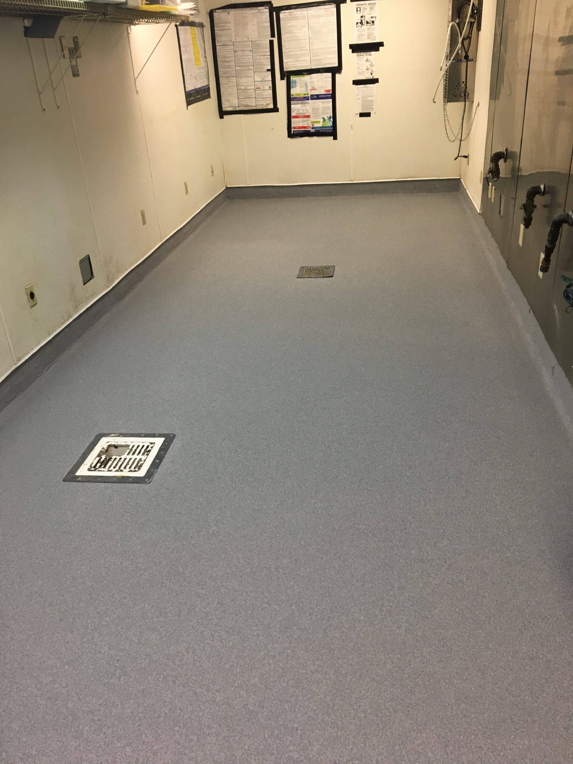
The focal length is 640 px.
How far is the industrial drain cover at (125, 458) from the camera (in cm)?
283.1
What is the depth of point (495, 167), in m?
4.463
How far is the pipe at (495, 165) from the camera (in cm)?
450.8
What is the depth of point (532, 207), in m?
3.389
